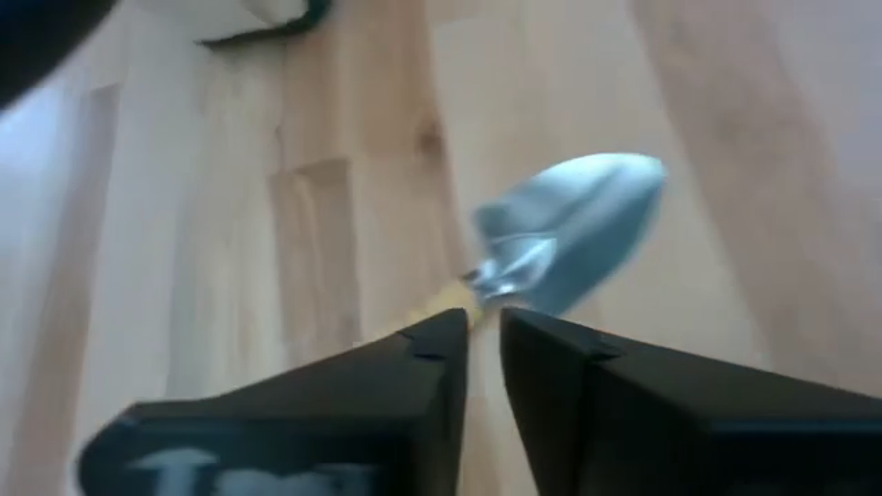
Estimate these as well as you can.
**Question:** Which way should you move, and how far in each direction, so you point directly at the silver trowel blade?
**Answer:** 3.3 centimetres right, 0.7 centimetres up

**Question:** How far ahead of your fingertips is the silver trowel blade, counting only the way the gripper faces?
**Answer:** about 6.1 centimetres

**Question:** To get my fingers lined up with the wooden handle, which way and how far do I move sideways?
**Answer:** 0.6 centimetres left

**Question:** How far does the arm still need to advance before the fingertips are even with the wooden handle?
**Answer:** about 5.4 centimetres

